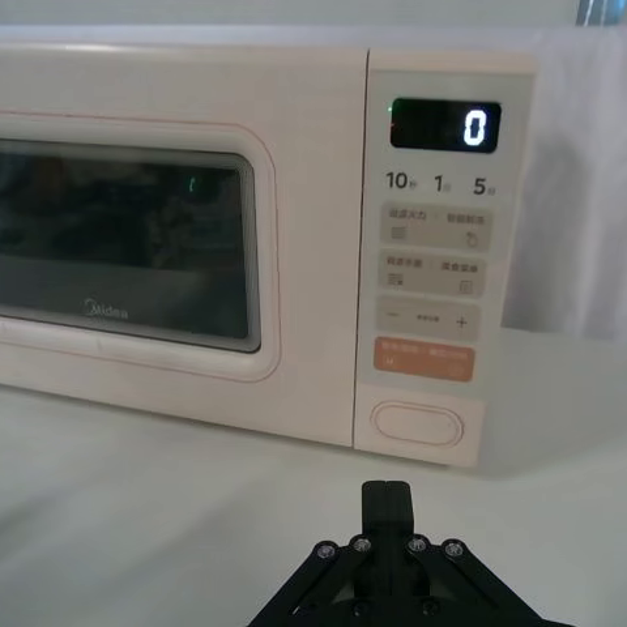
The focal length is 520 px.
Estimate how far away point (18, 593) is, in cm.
25.4
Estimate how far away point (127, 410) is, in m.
0.39
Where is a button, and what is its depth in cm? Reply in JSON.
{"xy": [400, 421], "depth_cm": 32.4}
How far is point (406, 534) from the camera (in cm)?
14.6
